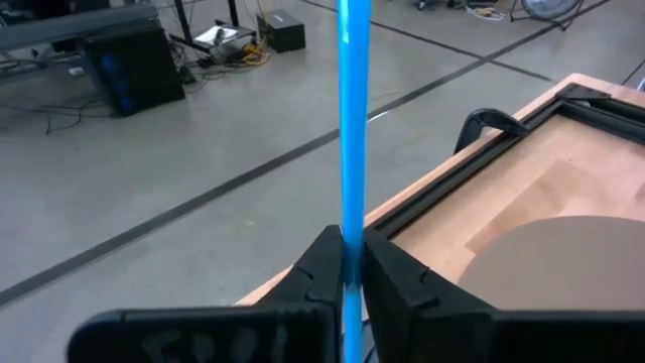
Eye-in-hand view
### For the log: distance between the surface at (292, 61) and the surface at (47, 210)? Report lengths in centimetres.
approx 201.7 centimetres

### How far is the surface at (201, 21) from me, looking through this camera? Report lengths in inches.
About 126.5 inches from the camera.

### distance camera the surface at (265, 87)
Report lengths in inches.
I'd estimate 97.0 inches.

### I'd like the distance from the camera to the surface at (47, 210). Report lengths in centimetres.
About 158.4 centimetres from the camera.

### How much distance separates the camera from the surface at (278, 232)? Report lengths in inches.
Depth: 57.2 inches.

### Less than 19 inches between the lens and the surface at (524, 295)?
Yes

